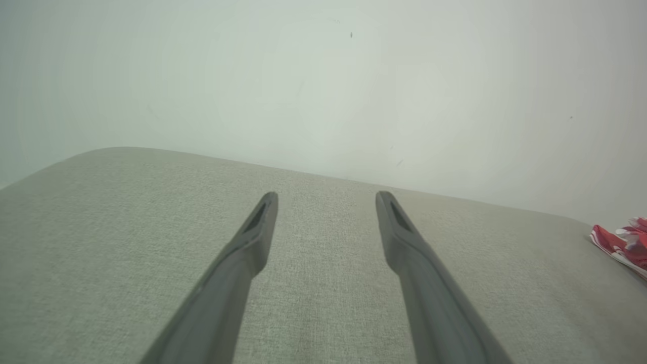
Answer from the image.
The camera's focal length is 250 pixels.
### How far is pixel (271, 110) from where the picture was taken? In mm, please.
548 millimetres

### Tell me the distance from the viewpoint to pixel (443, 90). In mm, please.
532 millimetres

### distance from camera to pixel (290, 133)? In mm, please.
573 millimetres

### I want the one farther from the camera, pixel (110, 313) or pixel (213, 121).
pixel (213, 121)

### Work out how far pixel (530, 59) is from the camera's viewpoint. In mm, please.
503 millimetres

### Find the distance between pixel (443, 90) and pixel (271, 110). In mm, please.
383 millimetres

